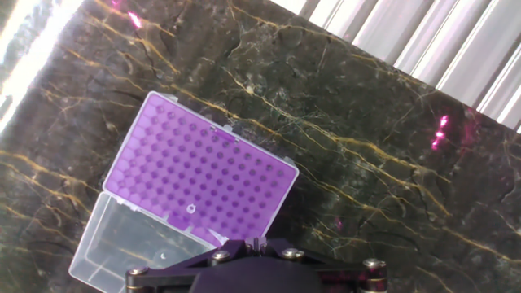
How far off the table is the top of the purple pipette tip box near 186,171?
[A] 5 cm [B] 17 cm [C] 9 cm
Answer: [A]
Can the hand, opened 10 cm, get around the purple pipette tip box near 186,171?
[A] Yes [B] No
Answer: [A]
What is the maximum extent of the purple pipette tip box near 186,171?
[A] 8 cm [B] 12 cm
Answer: [B]
